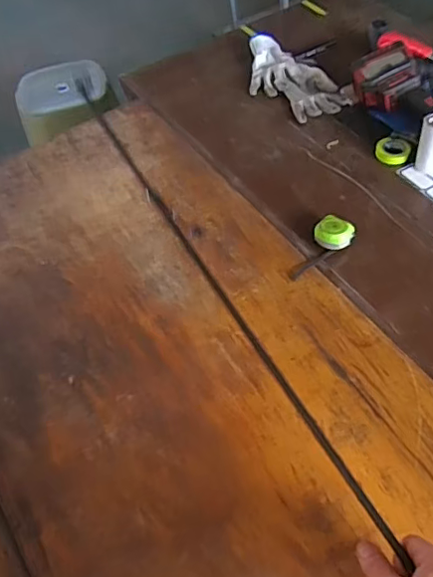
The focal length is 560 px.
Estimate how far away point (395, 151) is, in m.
1.04
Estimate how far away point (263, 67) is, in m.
1.23
